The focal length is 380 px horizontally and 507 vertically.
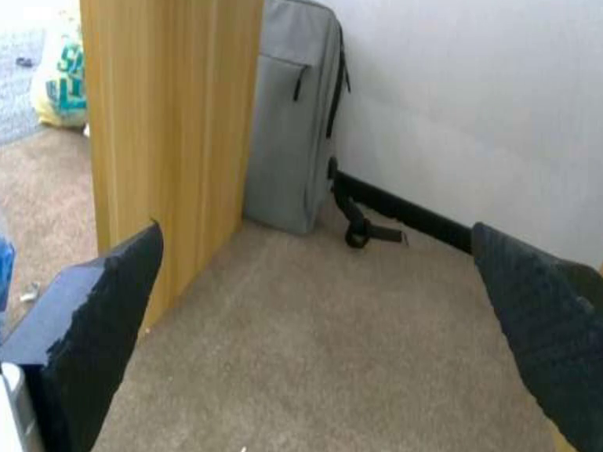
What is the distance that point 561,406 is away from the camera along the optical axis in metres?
0.094

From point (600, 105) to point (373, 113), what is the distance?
0.462 metres

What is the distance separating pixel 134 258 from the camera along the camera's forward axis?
9.5cm

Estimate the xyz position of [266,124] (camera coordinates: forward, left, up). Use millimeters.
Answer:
(827, 75, 165)

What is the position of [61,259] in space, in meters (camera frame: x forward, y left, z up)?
(0.680, 0.440, -0.046)

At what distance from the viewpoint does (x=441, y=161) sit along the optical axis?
939 millimetres

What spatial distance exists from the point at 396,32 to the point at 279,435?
0.702 m

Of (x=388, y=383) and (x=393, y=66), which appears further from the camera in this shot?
(x=393, y=66)

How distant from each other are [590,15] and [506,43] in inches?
5.67

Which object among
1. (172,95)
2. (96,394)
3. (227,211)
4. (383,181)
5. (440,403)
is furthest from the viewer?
(383,181)

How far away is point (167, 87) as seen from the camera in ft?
1.635

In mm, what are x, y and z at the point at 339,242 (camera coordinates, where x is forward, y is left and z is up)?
(902, -88, -29)

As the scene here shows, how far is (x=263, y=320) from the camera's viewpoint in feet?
2.246

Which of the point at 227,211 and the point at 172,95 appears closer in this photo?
the point at 172,95

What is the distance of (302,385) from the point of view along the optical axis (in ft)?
1.988

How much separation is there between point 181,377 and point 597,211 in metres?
0.904

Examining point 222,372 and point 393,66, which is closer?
point 222,372

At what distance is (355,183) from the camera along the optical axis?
1.018 m

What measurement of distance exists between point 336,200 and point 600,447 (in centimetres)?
85.8

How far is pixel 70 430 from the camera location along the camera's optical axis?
0.067 meters

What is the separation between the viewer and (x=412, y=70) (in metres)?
0.899

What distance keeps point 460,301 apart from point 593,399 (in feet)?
2.684

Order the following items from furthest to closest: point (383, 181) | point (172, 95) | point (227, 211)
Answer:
point (383, 181)
point (227, 211)
point (172, 95)
